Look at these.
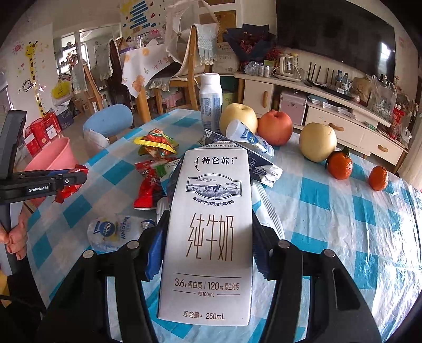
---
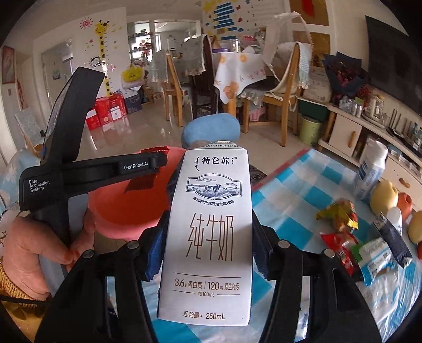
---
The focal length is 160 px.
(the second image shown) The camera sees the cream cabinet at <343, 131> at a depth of 0.919m.
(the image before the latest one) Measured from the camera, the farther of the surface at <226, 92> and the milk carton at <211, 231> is the surface at <226, 92>.
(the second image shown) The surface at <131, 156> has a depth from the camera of 0.111m.
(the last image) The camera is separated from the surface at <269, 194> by 0.282m.
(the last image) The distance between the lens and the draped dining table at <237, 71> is 1.037m.
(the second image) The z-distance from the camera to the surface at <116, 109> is 2.315m.
